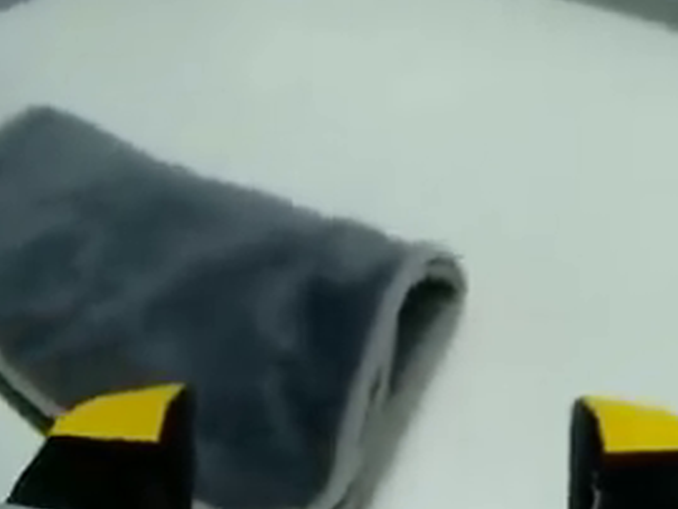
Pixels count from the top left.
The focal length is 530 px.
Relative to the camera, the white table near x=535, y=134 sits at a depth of 44 cm.
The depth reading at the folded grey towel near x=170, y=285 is 24 cm.
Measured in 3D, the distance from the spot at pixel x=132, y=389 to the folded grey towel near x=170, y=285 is 6 cm.
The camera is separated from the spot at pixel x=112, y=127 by 42 cm.
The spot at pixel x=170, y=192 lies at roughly 30 cm from the camera.
